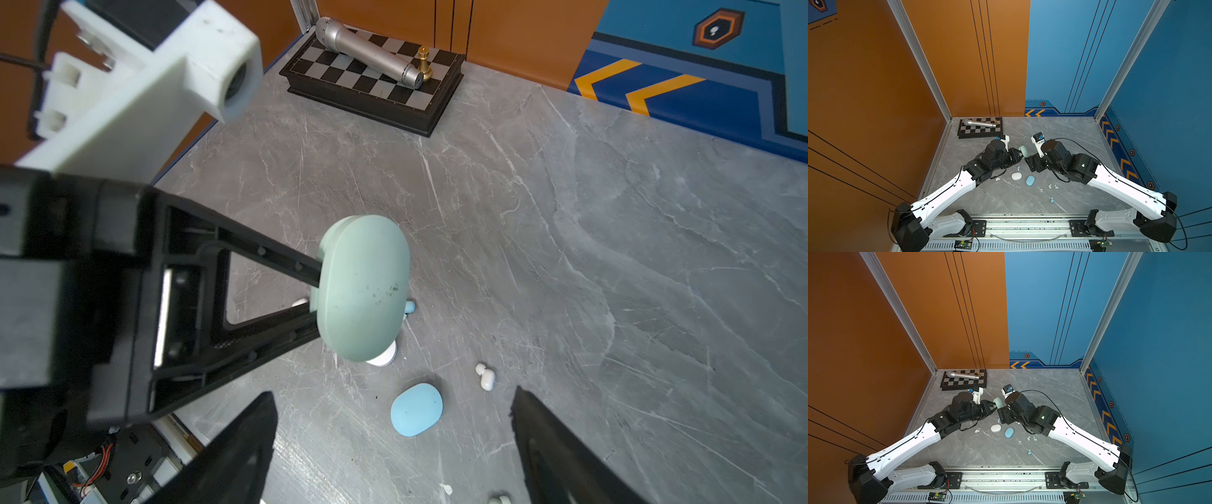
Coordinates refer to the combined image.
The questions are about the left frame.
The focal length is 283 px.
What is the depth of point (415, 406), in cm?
30.7
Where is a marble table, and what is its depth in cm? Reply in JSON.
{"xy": [612, 262], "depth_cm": 37.1}
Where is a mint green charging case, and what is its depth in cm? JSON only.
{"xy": [365, 287], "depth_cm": 11.7}
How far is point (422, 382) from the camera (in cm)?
33.9
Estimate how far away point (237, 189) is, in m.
0.49
